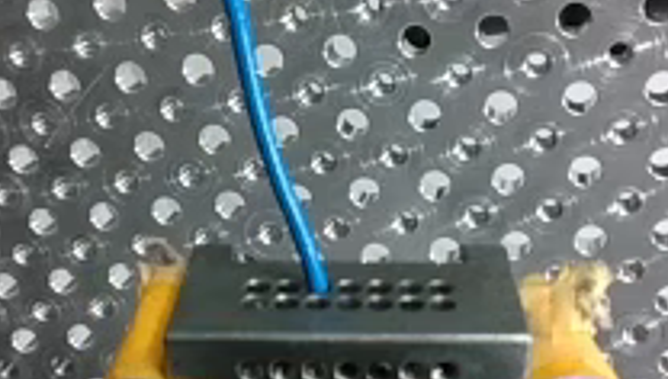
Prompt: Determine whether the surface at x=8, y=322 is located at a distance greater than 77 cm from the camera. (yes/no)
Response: no

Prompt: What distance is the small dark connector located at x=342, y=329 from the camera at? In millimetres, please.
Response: 109 mm

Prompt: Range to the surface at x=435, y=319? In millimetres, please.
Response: 110 mm

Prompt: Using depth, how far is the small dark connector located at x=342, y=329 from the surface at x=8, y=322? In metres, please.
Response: 0.229 m

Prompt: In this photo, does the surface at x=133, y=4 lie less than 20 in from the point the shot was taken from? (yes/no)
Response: yes

